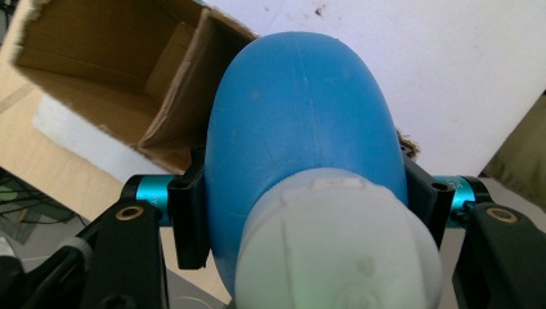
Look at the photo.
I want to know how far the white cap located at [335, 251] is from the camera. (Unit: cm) 5.3 cm
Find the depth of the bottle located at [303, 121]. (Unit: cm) 8.1 cm
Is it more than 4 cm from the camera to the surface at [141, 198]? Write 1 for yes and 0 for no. 1
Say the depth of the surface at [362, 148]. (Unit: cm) 8.2 cm
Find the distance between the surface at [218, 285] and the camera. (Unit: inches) 14.7 in
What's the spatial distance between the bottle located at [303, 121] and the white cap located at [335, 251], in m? 0.040 m
